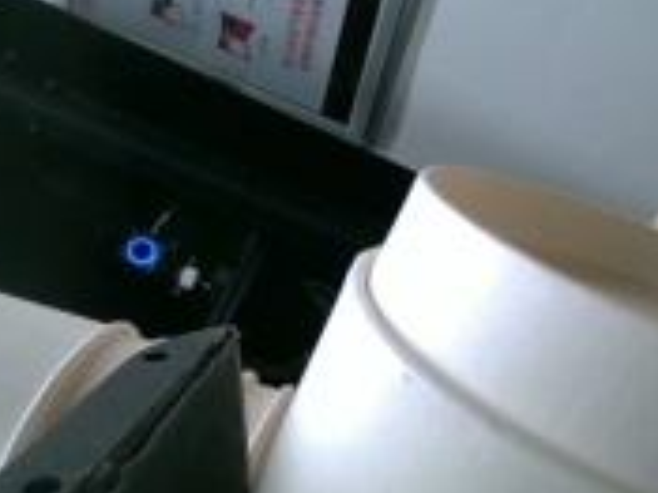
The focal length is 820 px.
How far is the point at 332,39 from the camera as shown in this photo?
69.07 inches

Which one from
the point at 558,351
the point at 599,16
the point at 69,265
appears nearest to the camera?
the point at 558,351

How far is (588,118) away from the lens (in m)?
1.729

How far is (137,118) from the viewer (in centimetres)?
167.9

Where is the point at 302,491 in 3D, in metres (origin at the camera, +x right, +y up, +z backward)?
(-0.002, -0.020, -0.068)

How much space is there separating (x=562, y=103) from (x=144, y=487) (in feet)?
5.793

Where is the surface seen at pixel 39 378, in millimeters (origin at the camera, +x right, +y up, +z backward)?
(-77, -37, -240)

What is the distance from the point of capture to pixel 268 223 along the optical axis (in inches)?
64.43

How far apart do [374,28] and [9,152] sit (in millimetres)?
734

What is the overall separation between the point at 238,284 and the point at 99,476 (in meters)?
1.595

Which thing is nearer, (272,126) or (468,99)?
(272,126)

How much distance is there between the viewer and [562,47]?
5.360 ft

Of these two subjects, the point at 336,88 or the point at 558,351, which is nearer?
the point at 558,351

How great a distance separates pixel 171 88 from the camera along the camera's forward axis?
1.650 meters

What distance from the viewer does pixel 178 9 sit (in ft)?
5.863

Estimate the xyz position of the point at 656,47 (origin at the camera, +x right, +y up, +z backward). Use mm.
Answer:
(645, 398, -1557)

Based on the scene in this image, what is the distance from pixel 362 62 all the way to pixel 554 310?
176.6 cm

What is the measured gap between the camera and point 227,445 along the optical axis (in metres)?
0.086

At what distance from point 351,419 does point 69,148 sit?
1701 millimetres

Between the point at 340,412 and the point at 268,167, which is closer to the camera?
the point at 340,412

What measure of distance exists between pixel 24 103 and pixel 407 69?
2.432 ft

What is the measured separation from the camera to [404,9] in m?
1.668

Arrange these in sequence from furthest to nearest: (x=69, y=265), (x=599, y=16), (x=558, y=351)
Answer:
(x=69, y=265) → (x=599, y=16) → (x=558, y=351)
